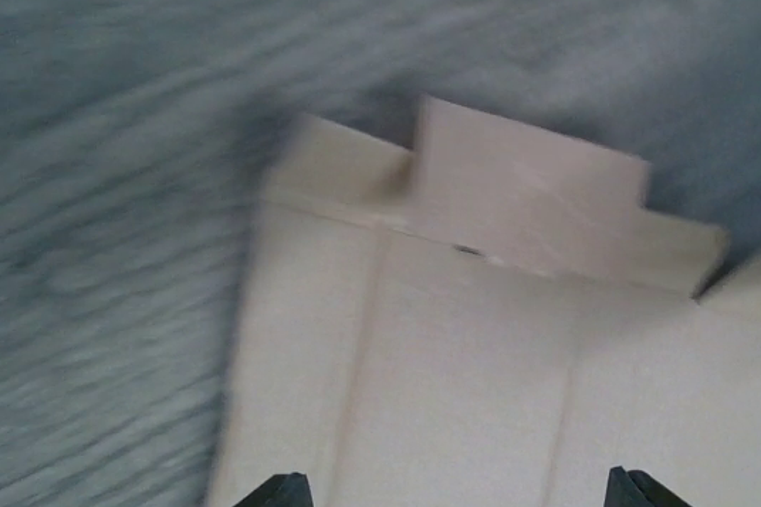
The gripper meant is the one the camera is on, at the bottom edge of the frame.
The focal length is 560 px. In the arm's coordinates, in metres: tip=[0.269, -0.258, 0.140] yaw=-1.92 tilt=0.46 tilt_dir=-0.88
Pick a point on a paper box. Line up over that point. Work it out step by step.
Paper box: pixel (464, 368)
Spot straight below the gripper: (379, 375)
Error right in the picture ≈ 0.036 m
Error up in the picture ≈ 0.001 m
Picture right, in the arm's axes = (cos(yaw), sin(yaw)) = (cos(-1.92), sin(-1.92)) = (-0.342, -0.940)
Picture up, in the arm's axes = (-sin(yaw), cos(yaw)) = (0.940, -0.342)
Move = error right × picture right + error up × picture up = 0.036 × (-0.342, -0.940) + 0.001 × (0.940, -0.342) = (-0.011, -0.034) m
New position = tip + move = (0.269, -0.258) + (-0.011, -0.034) = (0.258, -0.292) m
Length of the move = √((-0.011)² + (-0.034)²) = 0.036 m
Already lined up (within 0.02 m)? 0.036 ≥ 0.02, so no
